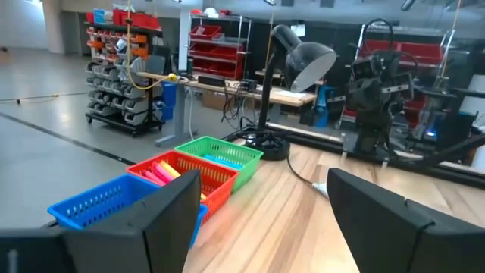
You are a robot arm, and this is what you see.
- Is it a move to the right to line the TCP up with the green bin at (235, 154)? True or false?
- False
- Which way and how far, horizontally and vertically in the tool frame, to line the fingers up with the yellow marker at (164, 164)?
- 15.3 cm left / 13.4 cm down
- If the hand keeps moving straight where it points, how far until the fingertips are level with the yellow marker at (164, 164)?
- 29.4 cm
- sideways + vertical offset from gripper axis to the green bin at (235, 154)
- 3.2 cm left / 16.4 cm down
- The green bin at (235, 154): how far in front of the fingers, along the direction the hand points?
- 40.6 cm
